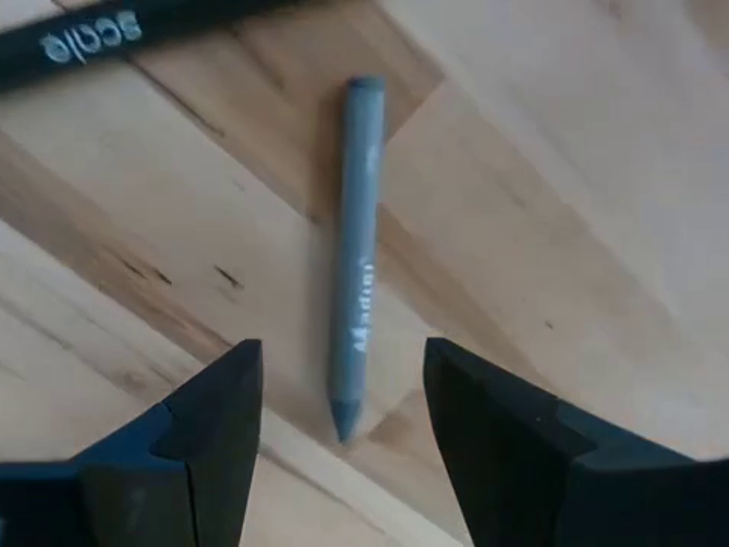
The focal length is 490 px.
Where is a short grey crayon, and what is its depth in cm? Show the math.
Position in the image: (351, 259)
Opposite edges: (345, 443), (366, 75)
Apparent size = sqrt((366 - 345)^2 + (443 - 75)^2) = 369 px
Physical size: about 9.0 cm
Depth = focal length * physical size / apparent size = 490 * 9.0 / 369 = 12.0 cm
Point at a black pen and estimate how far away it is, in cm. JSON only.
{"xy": [35, 58], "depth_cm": 9.3}
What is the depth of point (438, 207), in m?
0.114
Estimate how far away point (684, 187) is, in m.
0.117
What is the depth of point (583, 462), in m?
0.057
